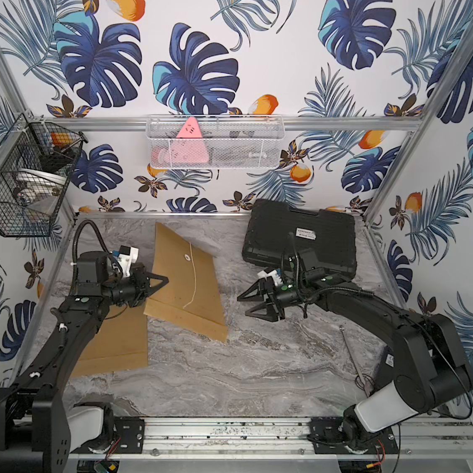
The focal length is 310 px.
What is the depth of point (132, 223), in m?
1.22
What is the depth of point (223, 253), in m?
1.13
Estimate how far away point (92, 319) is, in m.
0.58
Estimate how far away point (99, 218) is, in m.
1.24
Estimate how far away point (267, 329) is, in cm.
94.4
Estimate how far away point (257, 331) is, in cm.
94.1
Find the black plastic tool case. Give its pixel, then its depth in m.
(323, 240), 1.068 m
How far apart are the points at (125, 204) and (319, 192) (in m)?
0.77
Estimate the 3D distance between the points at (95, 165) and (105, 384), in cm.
72.0
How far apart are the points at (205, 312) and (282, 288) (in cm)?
29.1
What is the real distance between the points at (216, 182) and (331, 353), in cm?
68.8
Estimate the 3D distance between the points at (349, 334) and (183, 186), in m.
0.76
